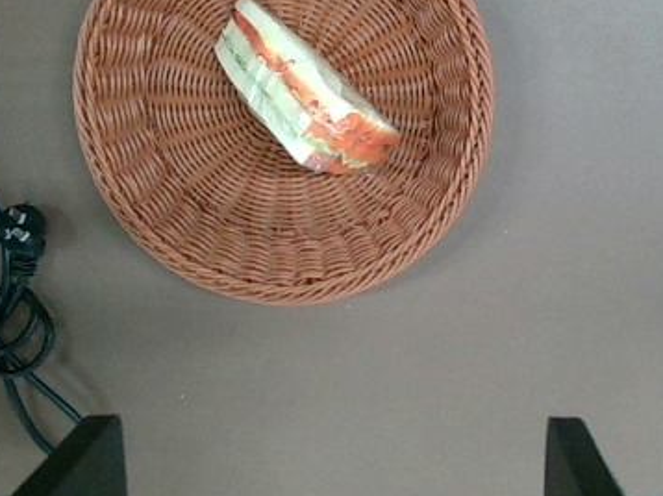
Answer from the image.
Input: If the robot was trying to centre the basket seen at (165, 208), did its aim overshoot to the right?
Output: yes
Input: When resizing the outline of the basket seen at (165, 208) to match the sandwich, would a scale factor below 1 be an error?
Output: no
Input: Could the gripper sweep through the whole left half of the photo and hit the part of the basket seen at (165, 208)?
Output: yes
